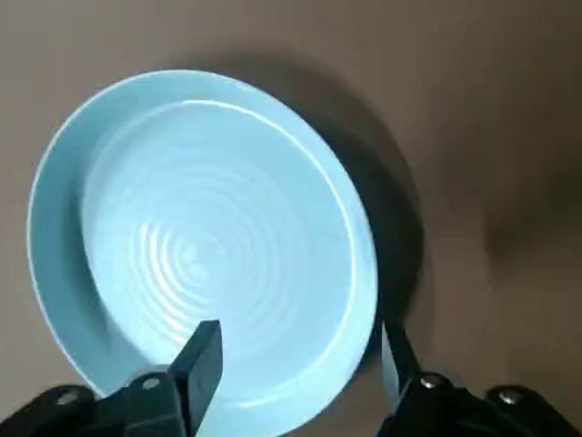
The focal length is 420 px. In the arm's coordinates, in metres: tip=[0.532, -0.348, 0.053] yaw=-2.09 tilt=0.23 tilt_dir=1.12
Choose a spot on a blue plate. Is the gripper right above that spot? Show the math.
Blue plate: at (189, 201)
Where the gripper would land: (327, 298)
Offset right in the image ≈ -0.070 m
Offset up in the image ≈ 0.043 m
Image right, in the arm's axes = (cos(yaw), sin(yaw)) = (cos(-2.09), sin(-2.09)) = (-0.496, -0.868)
Image up, in the arm's axes = (-sin(yaw), cos(yaw)) = (0.868, -0.496)
Move = offset right * image right + offset up * image up = -0.070 * (-0.496, -0.868) + 0.043 * (0.868, -0.496) = (0.072, 0.039) m
New position = tip + move = (0.532, -0.348) + (0.072, 0.039) = (0.604, -0.309) m
Distance to move = sqrt(0.072^2 + 0.039^2) = 0.082 m
Lined up (within 0.02 m)? 0.082 >= 0.02, so no
